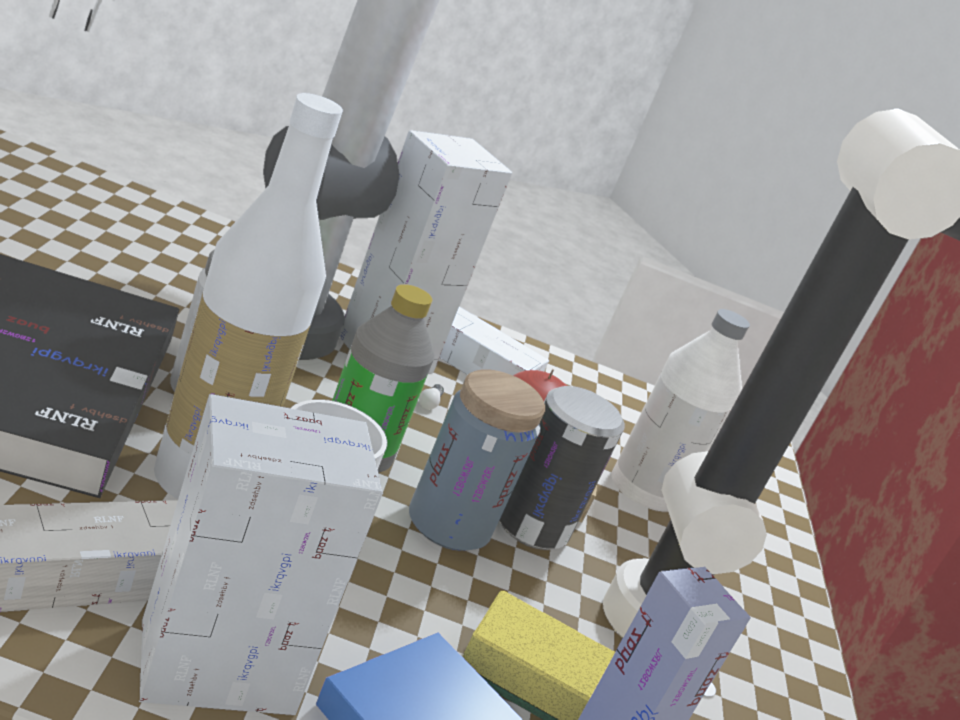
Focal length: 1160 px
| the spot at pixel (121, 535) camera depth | 723 mm |
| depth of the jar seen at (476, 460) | 856 mm |
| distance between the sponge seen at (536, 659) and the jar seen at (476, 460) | 156 mm |
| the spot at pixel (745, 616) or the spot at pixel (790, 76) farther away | The spot at pixel (790, 76) |
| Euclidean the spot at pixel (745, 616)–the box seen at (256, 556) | 277 mm |
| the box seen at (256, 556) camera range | 630 mm |
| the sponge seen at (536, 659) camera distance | 770 mm |
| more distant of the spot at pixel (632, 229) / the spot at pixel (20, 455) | The spot at pixel (632, 229) |
